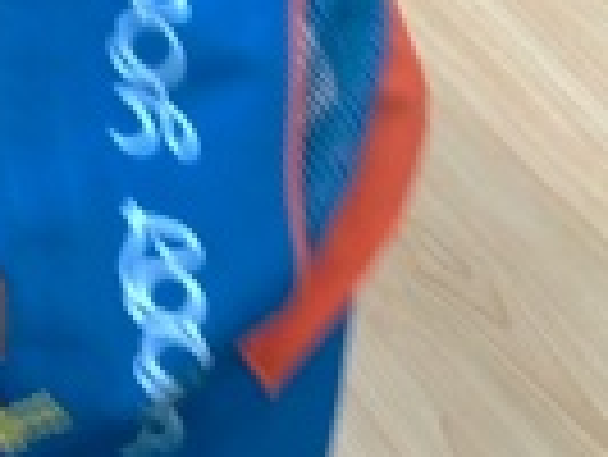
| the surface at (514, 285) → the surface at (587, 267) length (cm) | 4 |
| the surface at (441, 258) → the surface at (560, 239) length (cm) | 6 |
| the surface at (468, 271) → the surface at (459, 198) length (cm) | 4 |
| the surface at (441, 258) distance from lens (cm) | 42 |
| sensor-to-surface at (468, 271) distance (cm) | 42 |
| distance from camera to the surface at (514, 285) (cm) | 42 |
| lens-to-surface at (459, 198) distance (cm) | 44 |
